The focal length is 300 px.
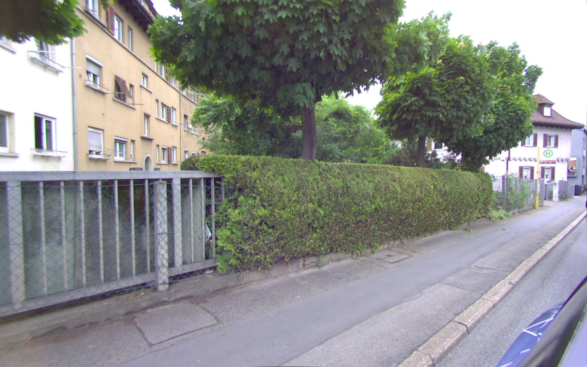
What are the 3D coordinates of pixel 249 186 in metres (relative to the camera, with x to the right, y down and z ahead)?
(-0.48, 0.07, 3.69)

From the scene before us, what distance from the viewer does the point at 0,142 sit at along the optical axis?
9.03m

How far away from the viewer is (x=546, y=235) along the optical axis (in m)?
8.25

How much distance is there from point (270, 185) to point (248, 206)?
1.34 feet

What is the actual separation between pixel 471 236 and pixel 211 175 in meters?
6.83

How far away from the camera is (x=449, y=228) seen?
8220 mm

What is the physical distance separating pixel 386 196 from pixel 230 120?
899 centimetres

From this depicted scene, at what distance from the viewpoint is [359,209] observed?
5.19m

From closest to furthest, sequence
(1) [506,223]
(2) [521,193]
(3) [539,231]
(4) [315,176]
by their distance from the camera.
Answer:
(4) [315,176]
(3) [539,231]
(1) [506,223]
(2) [521,193]

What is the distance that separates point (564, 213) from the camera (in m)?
14.1

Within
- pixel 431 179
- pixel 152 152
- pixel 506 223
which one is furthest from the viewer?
pixel 152 152

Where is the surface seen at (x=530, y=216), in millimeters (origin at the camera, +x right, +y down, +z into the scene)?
(9915, 1444, 12464)

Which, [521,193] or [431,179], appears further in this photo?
[521,193]

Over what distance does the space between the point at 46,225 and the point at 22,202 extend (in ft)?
0.84

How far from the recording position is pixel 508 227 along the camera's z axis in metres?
9.21

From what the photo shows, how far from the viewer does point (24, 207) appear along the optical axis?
8.24 feet

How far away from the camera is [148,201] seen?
315cm

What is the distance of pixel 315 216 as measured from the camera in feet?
14.4

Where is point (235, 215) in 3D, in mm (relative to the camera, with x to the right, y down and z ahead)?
(-637, 399, 3561)

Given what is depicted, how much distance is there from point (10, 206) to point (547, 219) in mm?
15585

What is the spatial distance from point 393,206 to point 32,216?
212 inches

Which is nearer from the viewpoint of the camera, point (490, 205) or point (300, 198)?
point (300, 198)

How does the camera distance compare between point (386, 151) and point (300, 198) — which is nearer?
point (300, 198)
